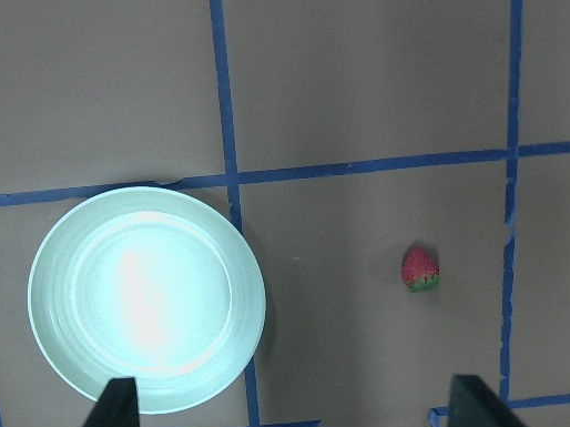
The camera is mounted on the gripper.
[request] Suppose someone pokes the strawberry at pixel (419,268) so it slides left in the picture; does it go away from the centre or toward the centre of the frame?
[reply] toward the centre
[request] If grasping right here misses the strawberry at pixel (419,268), should the retry be further to the left or right in the camera view?
[reply] right
